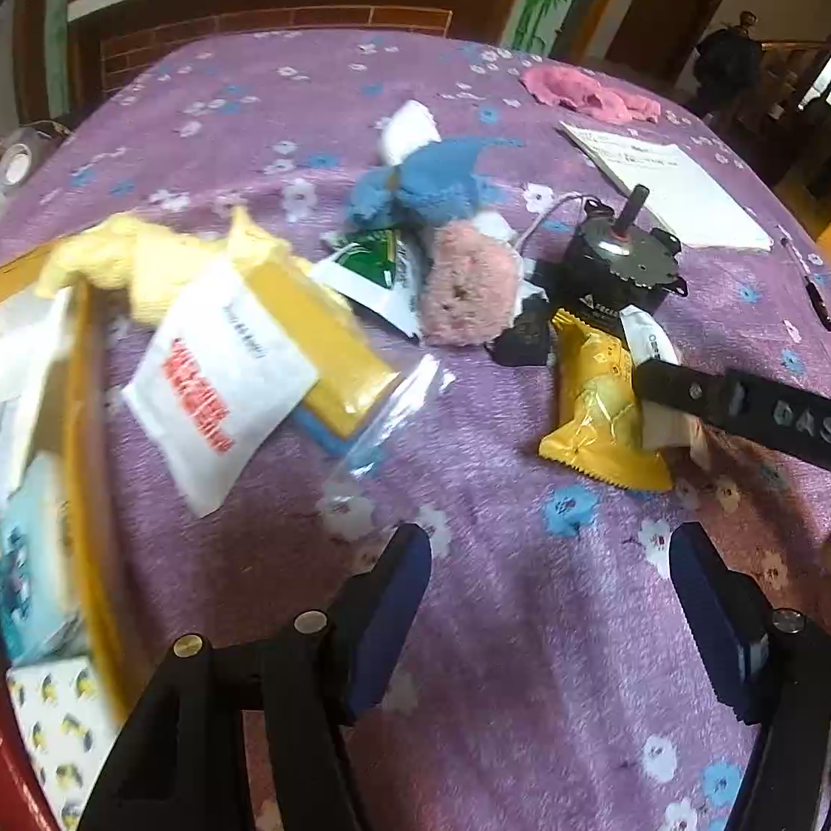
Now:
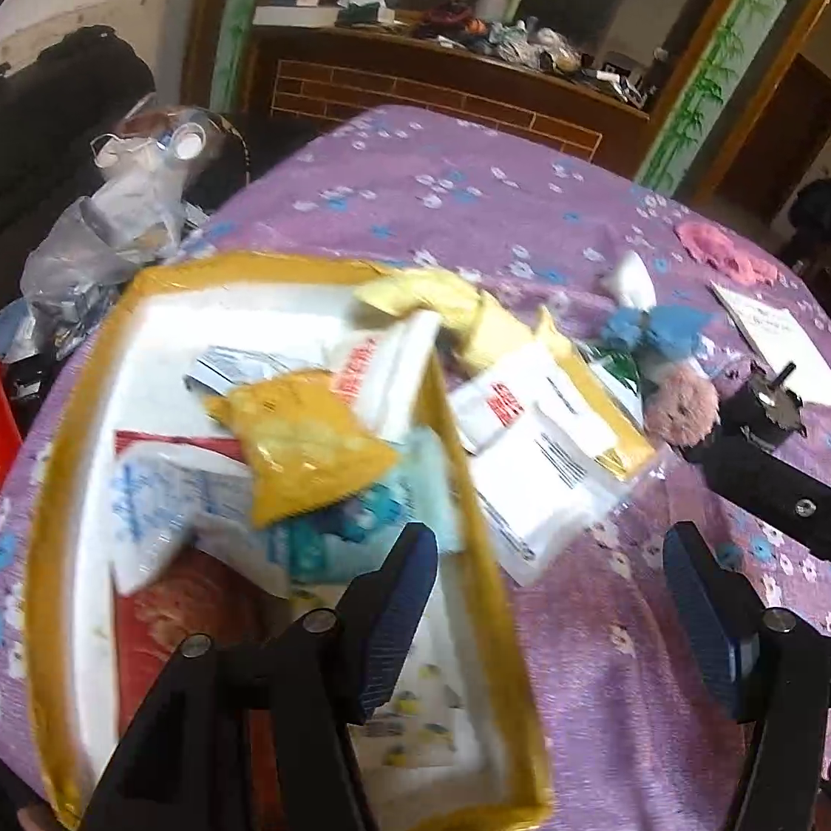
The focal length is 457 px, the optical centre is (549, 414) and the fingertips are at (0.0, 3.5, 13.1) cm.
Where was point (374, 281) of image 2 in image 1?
[43, 267]
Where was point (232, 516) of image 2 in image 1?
out of view
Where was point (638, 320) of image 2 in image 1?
[387, 180]
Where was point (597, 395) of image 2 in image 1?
[305, 309]
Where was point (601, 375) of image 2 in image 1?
[327, 277]
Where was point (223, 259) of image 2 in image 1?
out of view
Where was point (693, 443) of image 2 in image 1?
[491, 336]
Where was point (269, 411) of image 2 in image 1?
out of view
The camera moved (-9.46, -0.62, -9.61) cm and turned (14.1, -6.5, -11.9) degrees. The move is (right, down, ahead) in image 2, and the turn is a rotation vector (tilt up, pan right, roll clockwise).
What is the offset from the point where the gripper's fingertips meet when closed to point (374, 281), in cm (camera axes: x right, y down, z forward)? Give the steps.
In image 1: (43, 267)
Lens distortion: too large to triangulate
Depth ≈ 23.0 cm
Right of the camera ≈ -9.6 cm
Down from the camera ≈ -7.3 cm
From the fingertips = (right, down, depth) - fingertips = (-9.6, -7.3, 23.0) - (0.0, 3.5, 13.1) = (-9.6, -10.8, 9.9) cm
Would closing now pinch that exact spot? no
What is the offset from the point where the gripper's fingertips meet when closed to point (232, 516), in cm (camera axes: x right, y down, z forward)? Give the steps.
In image 1: out of view, so can't triangulate
Depth ≈ 11.8 cm
Right of the camera ≈ -10.2 cm
Down from the camera ≈ 3.3 cm
From the fingertips = (right, down, depth) - fingertips = (-10.2, 3.3, 11.8) - (0.0, 3.5, 13.1) = (-10.2, -0.2, -1.3) cm
Would closing now pinch that exact spot? no
